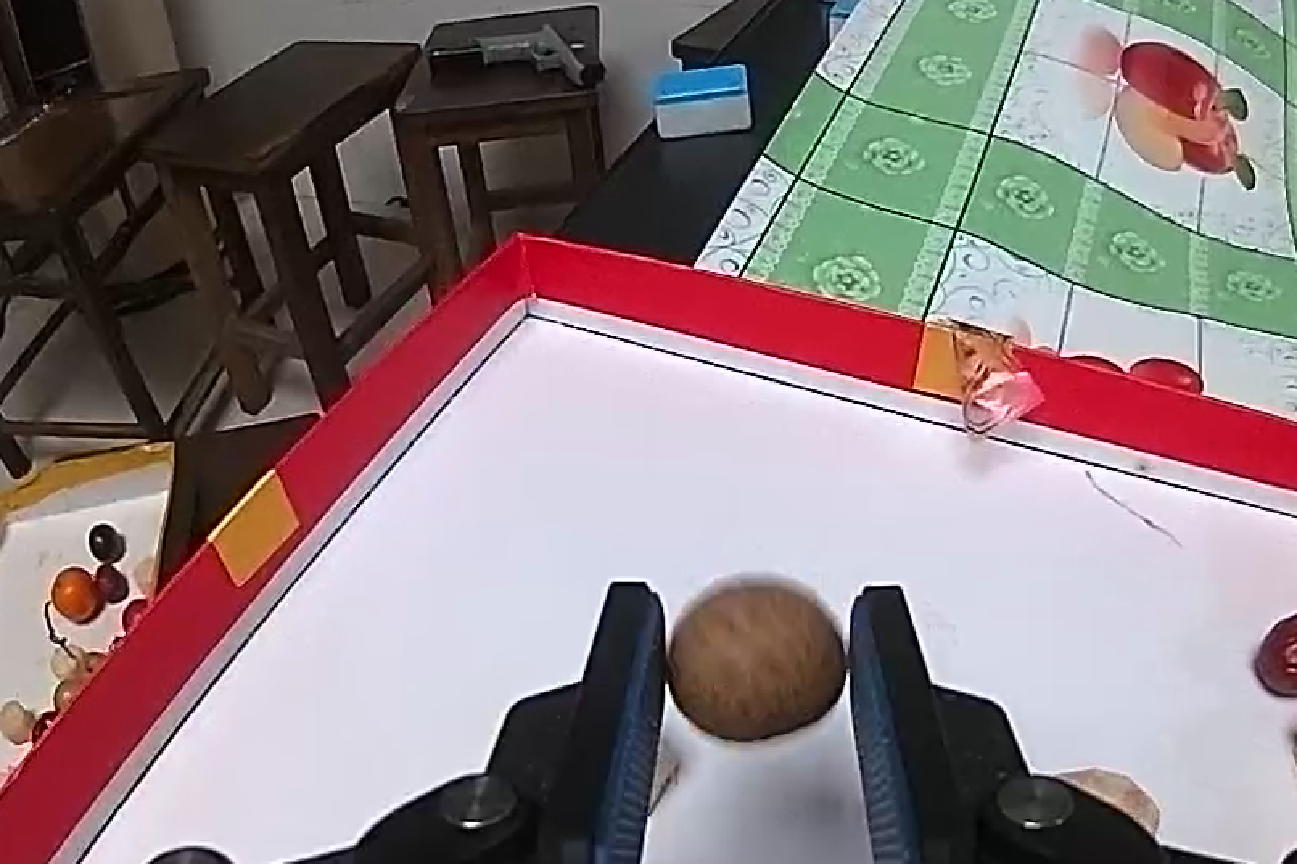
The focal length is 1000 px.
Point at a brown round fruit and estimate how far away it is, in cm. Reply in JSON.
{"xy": [752, 650], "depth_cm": 11.1}
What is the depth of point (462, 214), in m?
1.437
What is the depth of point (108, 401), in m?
1.364
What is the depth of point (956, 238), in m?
0.341
